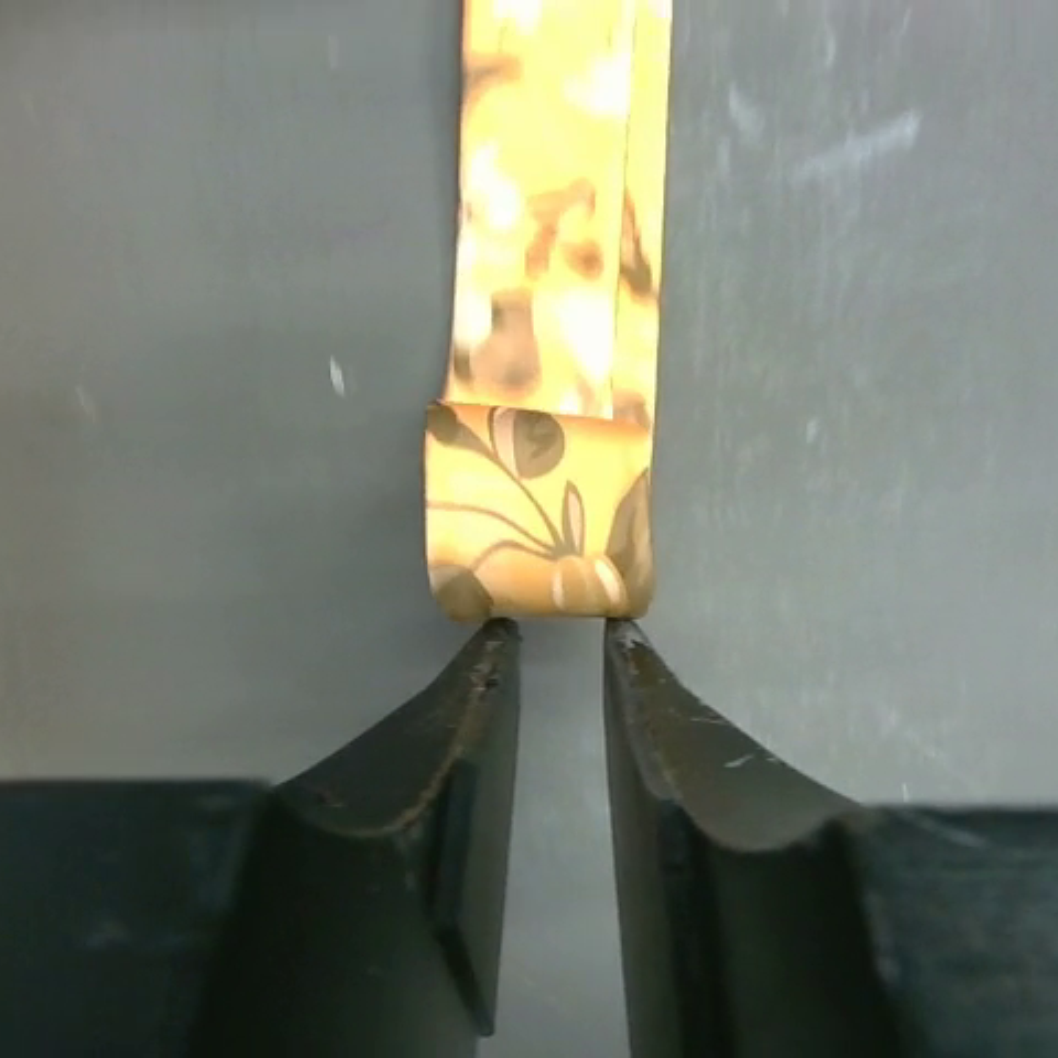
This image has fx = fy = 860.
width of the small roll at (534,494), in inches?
Around 1.3 inches, I'd say.
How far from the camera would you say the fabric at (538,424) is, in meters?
It's 0.129 meters away.
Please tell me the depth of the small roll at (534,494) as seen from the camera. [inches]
Estimated at 5.0 inches.
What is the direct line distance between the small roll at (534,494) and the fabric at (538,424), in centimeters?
About 1.1 centimeters, straight-line.
